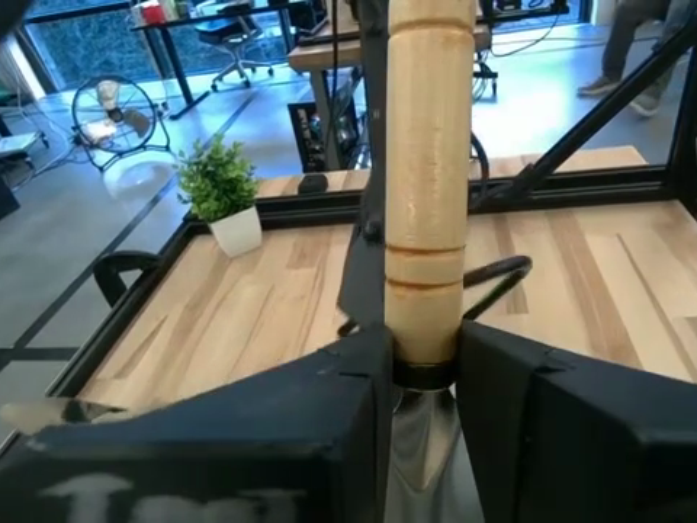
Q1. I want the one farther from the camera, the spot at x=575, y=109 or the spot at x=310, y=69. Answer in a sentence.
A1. I think the spot at x=575, y=109.

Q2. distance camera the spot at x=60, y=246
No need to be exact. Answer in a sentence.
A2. Its depth is about 2.7 m.

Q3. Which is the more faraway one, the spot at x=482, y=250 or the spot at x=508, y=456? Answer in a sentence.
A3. The spot at x=482, y=250 is the more distant one.

